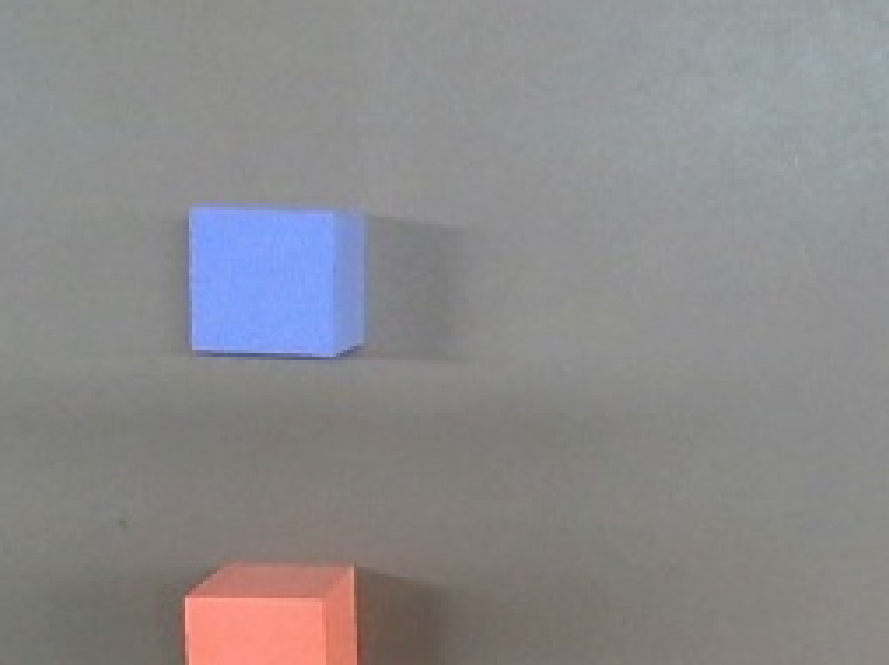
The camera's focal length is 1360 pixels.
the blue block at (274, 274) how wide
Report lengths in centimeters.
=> roughly 7.1 cm
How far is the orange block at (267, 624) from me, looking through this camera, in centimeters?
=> roughly 59.4 cm
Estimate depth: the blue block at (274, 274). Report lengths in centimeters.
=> roughly 55.9 cm
